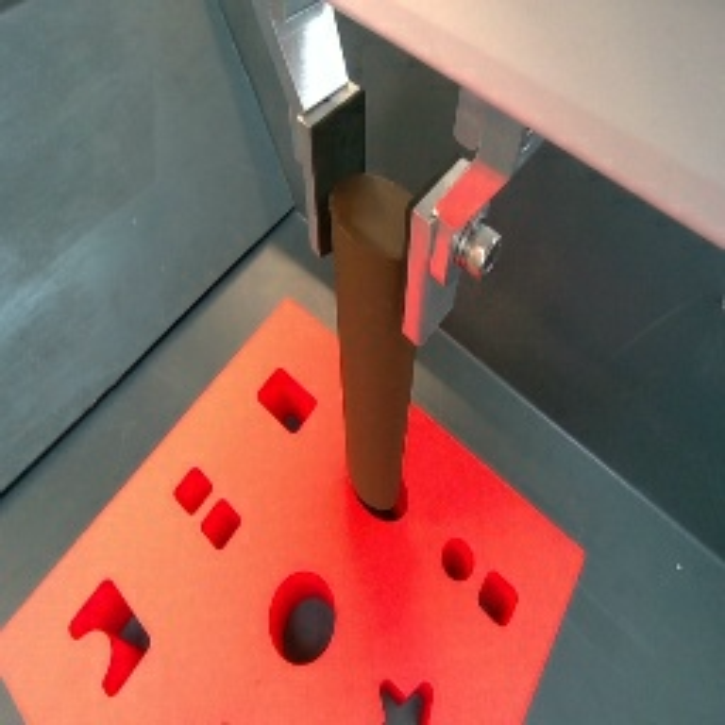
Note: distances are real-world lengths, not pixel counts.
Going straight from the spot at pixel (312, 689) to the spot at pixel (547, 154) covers 26 cm.
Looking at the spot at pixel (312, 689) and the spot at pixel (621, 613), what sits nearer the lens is the spot at pixel (312, 689).
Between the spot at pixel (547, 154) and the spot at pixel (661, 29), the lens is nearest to the spot at pixel (661, 29).
